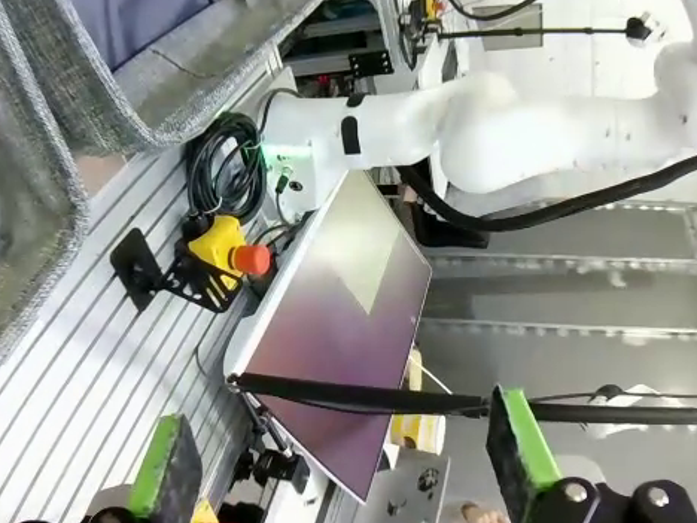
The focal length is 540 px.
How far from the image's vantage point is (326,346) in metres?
0.867

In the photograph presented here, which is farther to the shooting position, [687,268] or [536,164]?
[687,268]

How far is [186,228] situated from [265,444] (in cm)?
34.5

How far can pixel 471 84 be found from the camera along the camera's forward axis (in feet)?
2.380

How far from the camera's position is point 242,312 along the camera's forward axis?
2.641 ft

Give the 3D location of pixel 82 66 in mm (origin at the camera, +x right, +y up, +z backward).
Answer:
(-123, 92, -221)

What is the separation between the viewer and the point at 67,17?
0.661ft

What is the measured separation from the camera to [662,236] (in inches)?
130.13

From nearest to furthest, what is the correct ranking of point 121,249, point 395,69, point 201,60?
point 201,60 → point 121,249 → point 395,69

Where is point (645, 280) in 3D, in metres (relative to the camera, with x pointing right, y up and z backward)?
(1.906, -0.115, -3.107)

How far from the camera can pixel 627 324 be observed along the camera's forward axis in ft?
9.640

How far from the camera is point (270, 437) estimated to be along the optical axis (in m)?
0.782

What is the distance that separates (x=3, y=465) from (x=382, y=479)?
785mm

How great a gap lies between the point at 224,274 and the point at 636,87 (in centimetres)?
315.1

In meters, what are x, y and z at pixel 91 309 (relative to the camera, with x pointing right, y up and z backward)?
(-0.266, -0.049, -0.516)

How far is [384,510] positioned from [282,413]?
376 millimetres

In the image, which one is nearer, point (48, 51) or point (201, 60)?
point (48, 51)

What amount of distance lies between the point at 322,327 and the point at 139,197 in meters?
0.389

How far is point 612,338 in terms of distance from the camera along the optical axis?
290.5cm

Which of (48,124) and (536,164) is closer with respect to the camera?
(48,124)

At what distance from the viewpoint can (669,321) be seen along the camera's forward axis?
9.371 feet

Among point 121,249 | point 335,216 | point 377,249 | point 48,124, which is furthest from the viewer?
point 377,249

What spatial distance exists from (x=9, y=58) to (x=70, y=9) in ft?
0.116
